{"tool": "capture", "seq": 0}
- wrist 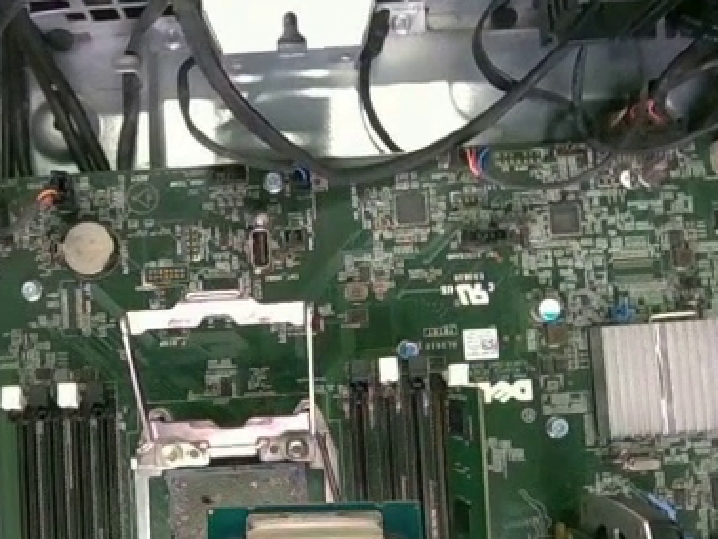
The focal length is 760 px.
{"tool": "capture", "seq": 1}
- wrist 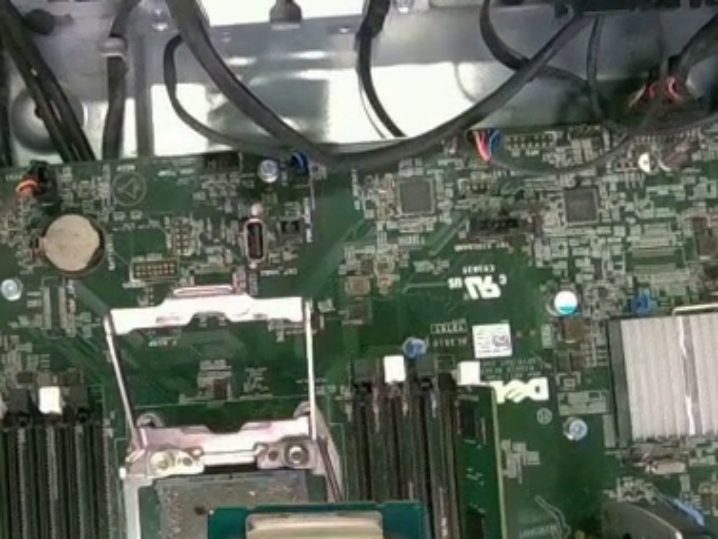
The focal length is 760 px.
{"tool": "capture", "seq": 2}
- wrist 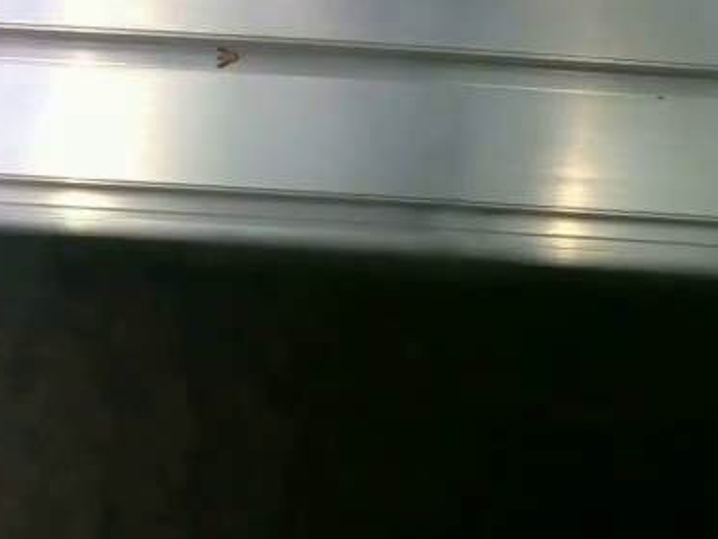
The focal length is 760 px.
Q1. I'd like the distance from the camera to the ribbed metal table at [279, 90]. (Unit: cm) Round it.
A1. 20 cm

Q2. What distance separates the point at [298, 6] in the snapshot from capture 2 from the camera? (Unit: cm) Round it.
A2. 20 cm

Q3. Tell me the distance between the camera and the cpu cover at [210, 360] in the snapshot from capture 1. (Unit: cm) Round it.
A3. 26 cm

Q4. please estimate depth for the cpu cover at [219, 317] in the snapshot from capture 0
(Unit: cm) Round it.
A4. 27 cm

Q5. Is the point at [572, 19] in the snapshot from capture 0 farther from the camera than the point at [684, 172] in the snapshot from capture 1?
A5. no

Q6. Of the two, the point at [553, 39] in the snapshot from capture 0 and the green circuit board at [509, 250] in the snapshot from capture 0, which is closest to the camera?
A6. the point at [553, 39] in the snapshot from capture 0

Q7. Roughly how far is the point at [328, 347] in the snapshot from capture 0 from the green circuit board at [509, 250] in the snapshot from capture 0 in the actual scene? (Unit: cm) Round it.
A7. 8 cm

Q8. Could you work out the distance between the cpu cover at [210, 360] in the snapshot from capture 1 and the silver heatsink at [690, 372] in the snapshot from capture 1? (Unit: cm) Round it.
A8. 16 cm

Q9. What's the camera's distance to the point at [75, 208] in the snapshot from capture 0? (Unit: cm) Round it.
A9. 28 cm

